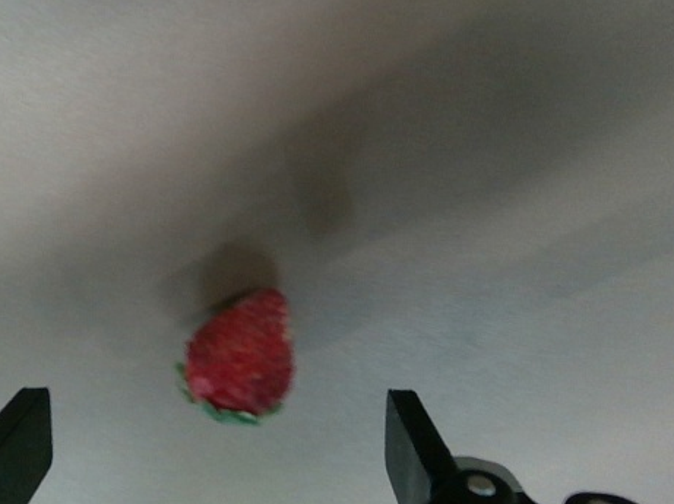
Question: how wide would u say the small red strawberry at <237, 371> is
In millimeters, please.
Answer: approximately 29 millimeters

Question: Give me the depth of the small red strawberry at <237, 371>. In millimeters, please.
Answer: approximately 148 millimeters

